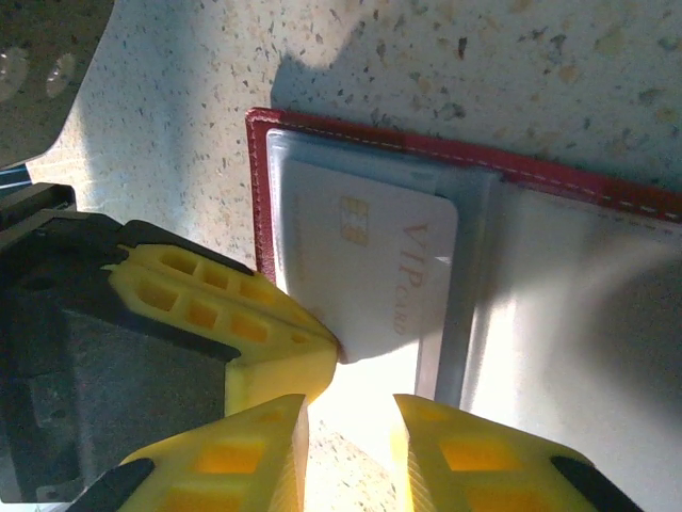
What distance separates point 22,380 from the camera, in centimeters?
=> approximately 8.8 centimeters
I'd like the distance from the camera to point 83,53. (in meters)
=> approximately 0.091 meters
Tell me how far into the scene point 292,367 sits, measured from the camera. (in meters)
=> approximately 0.104 meters
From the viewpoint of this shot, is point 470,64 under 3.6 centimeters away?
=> no
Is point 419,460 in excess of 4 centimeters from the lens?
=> yes
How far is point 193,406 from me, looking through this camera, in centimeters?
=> approximately 9.3 centimeters
